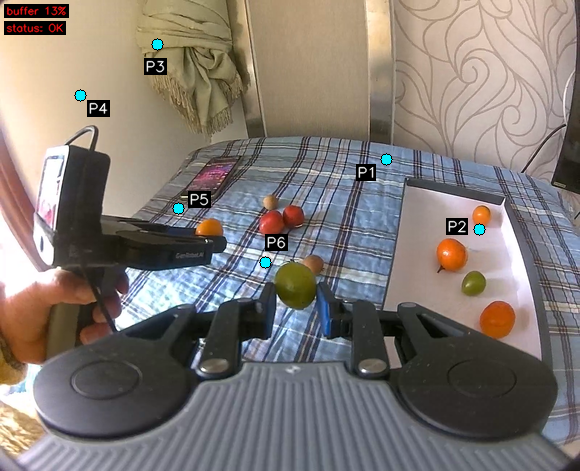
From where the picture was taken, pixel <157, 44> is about 45.4cm away.
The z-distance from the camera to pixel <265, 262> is 32.6cm.
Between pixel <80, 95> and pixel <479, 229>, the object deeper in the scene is pixel <80, 95>.
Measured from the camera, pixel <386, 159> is 49.1cm away.
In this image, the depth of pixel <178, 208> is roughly 44.1cm.
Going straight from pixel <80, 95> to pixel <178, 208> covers 34.1cm.
